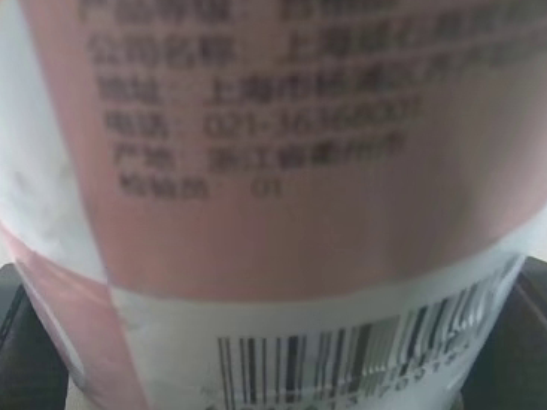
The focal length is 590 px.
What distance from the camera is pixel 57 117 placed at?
43 millimetres

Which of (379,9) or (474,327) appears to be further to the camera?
(474,327)

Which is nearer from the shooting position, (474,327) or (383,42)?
(383,42)

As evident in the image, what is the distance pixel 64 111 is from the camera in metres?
0.043

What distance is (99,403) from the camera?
6.5cm

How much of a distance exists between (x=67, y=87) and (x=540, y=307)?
56mm

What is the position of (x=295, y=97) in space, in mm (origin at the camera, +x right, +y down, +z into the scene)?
(1, -7, 41)

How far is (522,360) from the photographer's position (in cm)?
7.0

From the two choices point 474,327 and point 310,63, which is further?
point 474,327

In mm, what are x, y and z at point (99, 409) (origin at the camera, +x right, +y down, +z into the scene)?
(-21, 25, 67)

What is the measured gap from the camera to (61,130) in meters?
0.044

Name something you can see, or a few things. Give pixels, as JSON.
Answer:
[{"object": "tube", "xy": [277, 182]}]

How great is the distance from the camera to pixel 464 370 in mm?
70

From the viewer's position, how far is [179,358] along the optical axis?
53 millimetres

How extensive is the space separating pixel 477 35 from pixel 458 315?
27 millimetres

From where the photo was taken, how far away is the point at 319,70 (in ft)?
0.131

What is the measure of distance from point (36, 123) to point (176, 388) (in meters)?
0.028
